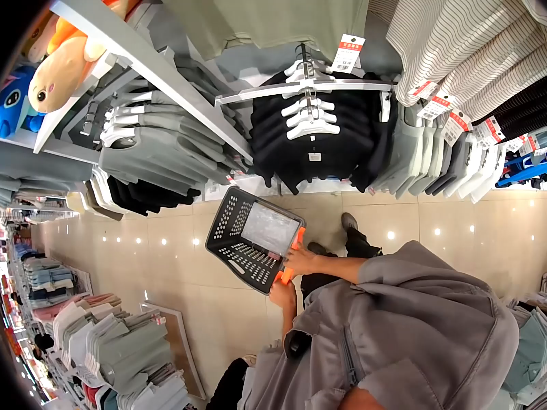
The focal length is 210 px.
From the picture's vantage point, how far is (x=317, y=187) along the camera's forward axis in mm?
1406

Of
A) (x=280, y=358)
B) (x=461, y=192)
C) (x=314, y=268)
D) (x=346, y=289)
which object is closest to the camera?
(x=280, y=358)

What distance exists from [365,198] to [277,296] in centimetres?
104.8

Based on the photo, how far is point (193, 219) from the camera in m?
1.734

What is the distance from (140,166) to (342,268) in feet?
2.886

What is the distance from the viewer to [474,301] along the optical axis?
0.430 feet

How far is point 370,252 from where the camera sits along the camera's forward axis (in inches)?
43.17

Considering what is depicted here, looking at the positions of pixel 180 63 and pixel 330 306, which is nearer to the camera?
pixel 330 306

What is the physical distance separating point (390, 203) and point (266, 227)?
935 millimetres

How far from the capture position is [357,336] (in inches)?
9.35

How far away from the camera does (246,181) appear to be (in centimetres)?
145.9

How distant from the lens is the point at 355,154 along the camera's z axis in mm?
795

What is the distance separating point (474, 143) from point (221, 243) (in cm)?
139.1

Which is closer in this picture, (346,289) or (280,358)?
(280,358)

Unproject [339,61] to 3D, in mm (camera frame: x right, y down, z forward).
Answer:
(116, -276, 317)

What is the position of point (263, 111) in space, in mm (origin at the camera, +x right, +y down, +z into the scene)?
(-42, -349, 732)

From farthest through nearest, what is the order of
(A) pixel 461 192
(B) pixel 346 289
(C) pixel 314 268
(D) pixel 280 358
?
(A) pixel 461 192
(C) pixel 314 268
(B) pixel 346 289
(D) pixel 280 358

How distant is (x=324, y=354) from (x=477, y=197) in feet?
3.398

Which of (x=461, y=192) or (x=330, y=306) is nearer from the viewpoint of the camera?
(x=330, y=306)

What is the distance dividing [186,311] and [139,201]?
127.4 centimetres

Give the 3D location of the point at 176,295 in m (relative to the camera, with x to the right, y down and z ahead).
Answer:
(-1.039, 0.916, 1.890)

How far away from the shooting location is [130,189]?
2.922 feet

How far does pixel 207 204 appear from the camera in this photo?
5.726ft
